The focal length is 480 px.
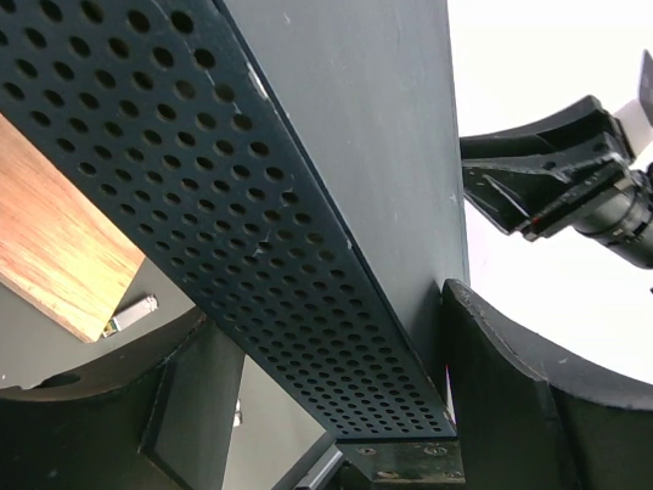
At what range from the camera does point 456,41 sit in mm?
844

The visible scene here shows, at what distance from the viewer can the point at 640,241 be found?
1.176 feet

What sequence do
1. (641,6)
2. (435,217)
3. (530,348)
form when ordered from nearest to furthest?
(530,348)
(435,217)
(641,6)

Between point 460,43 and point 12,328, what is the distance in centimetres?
80.7

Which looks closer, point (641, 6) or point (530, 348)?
point (530, 348)

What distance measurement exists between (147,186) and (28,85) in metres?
0.02

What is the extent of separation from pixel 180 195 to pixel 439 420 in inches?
3.94

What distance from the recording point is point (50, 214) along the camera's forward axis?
14.12 inches

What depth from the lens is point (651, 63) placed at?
29.3 cm

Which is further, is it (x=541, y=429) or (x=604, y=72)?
(x=604, y=72)

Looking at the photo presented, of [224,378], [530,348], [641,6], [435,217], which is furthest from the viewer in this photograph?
[641,6]

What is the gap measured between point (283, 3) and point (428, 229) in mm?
94

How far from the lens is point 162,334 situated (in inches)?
3.97

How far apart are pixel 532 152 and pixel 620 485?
1.100ft

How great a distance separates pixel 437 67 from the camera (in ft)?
0.82

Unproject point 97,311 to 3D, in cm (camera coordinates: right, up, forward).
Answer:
(-18.1, -5.3, 38.2)

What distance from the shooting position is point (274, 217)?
82 millimetres

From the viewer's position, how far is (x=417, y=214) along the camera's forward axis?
13.9 centimetres

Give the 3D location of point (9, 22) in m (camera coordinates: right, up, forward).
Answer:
(-0.041, 0.029, 0.061)

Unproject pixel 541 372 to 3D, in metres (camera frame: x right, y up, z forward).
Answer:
(0.035, -0.021, 0.077)

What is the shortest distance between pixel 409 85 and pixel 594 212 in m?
0.24

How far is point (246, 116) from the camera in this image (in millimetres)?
67
